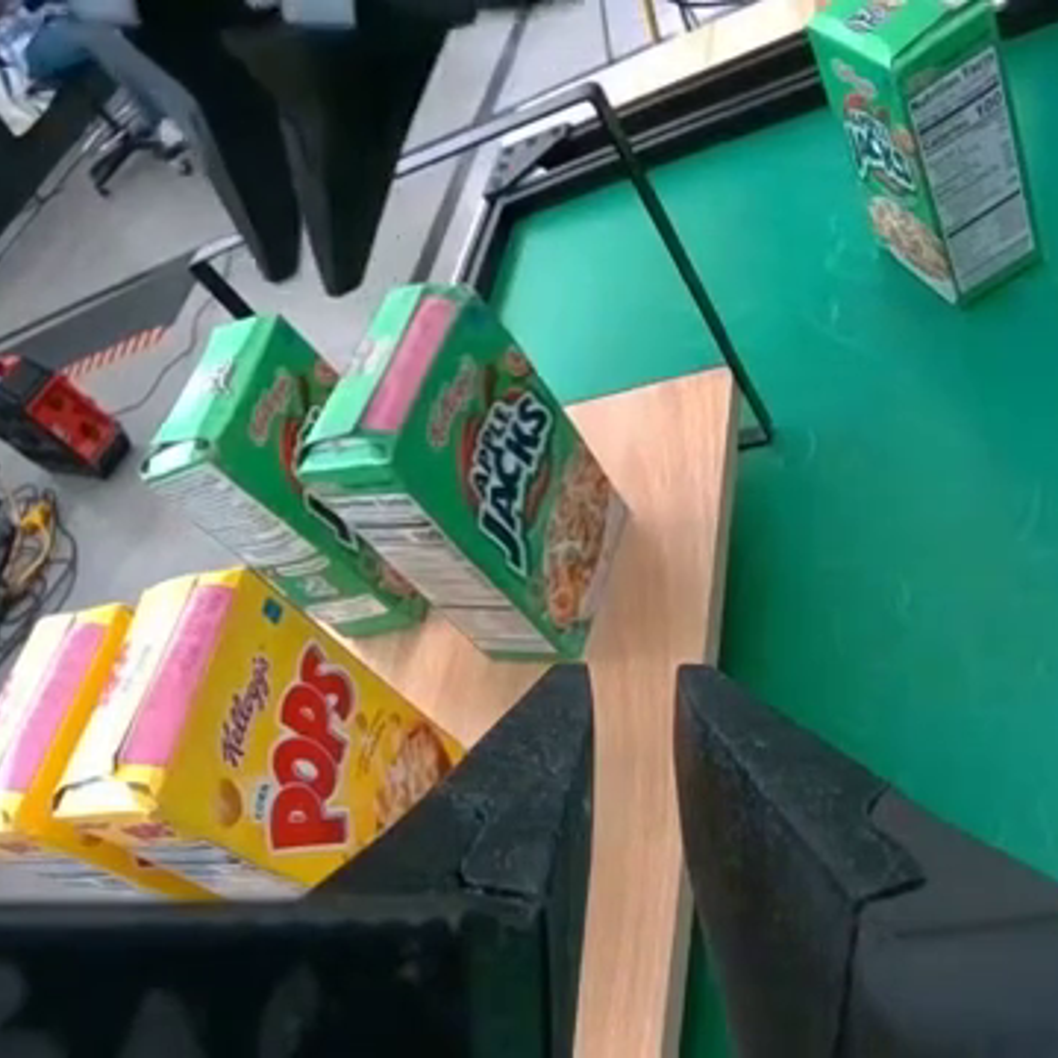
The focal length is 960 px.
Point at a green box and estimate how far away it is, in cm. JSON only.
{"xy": [906, 54], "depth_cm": 33.8}
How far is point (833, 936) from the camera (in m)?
0.061
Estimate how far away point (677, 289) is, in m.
0.531
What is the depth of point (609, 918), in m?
0.286
